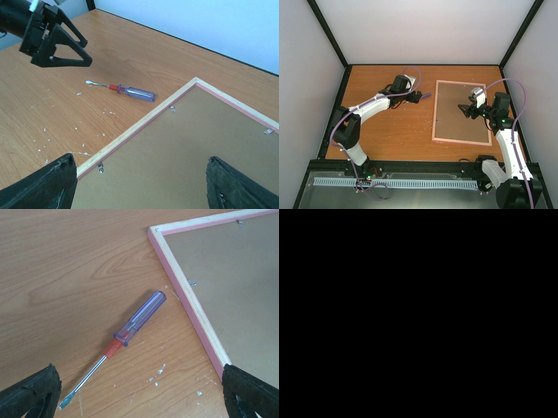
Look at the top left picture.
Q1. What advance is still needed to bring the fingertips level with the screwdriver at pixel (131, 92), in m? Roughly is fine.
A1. ~0.32m

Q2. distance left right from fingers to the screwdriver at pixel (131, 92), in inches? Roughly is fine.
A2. left: 1in

